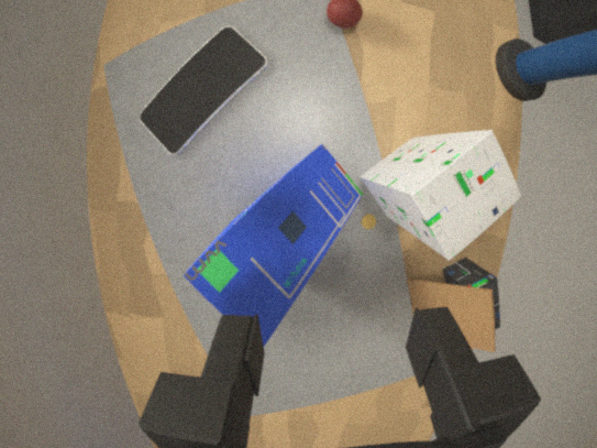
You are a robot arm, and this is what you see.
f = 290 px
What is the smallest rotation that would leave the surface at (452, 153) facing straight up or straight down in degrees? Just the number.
90
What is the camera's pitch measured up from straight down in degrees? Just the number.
13
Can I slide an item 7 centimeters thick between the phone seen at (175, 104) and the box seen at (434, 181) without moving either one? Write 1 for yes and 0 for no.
1
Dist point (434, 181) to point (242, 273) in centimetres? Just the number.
14
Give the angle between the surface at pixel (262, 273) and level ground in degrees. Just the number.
50
